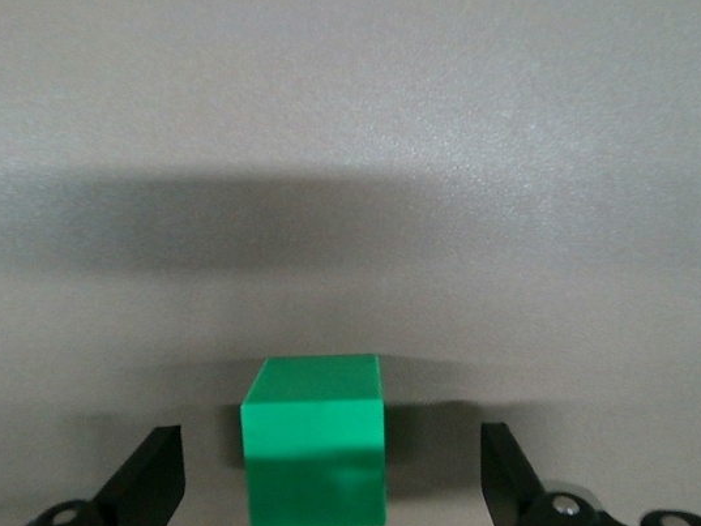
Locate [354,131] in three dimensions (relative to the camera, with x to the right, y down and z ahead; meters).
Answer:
(0.001, -0.038, 0.143)

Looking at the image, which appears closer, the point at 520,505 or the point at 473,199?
the point at 520,505

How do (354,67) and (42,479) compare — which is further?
(42,479)

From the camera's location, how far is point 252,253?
14.9 centimetres

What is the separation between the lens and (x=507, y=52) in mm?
139

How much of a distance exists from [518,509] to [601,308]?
2.61 inches

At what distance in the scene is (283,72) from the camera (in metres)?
0.141

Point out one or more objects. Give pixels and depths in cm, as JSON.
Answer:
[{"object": "cube", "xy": [313, 456], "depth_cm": 12.5}]

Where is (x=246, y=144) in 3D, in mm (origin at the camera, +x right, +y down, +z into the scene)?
(-30, -34, 145)

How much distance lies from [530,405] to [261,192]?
103mm

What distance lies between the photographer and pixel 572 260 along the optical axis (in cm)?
14.7

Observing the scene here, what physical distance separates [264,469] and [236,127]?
9.2 cm

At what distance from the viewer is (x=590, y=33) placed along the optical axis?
138mm

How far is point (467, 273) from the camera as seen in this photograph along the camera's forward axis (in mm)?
149

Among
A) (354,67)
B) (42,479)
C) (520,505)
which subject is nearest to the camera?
(520,505)

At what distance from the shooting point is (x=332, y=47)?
14.0 centimetres

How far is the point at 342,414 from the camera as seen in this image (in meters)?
0.123

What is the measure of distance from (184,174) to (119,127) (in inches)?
0.89
